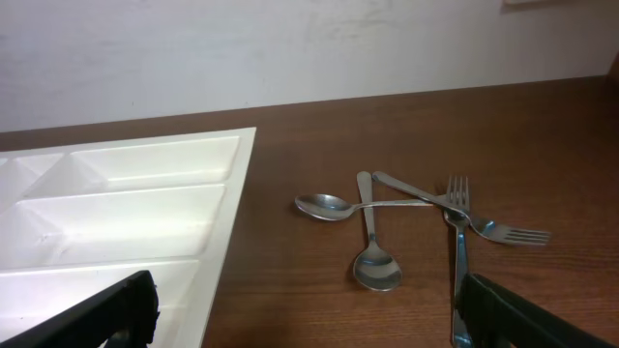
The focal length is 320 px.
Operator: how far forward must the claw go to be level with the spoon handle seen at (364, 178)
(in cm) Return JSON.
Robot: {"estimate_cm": 28}
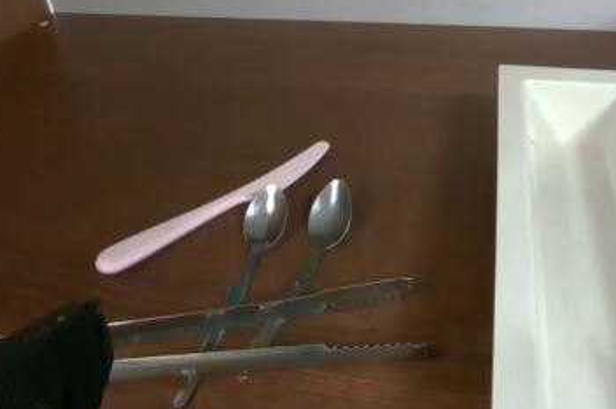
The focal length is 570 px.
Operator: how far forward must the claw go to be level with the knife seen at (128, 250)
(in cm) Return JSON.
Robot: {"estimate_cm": 21}
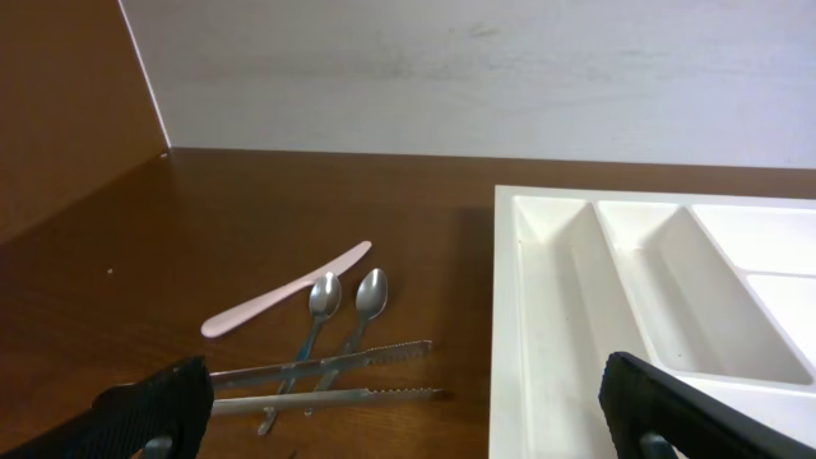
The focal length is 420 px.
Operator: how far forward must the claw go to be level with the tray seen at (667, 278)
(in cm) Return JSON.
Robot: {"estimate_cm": 25}
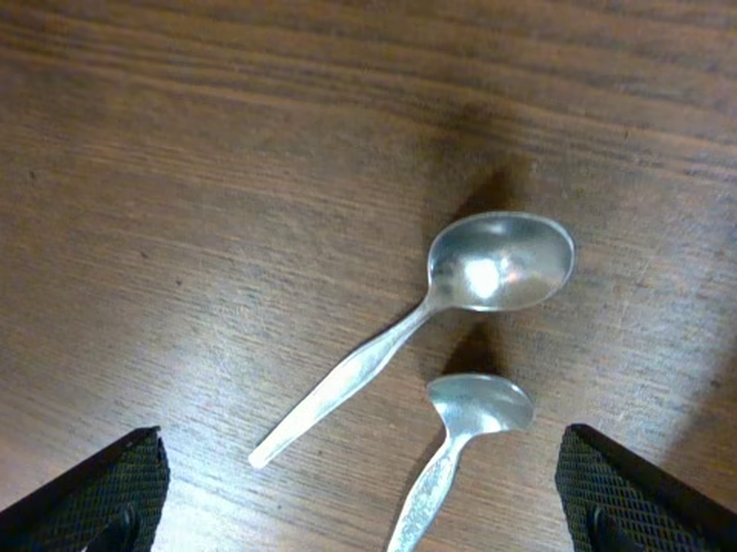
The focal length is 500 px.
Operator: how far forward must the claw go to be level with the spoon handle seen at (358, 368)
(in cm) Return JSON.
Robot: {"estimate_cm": 5}
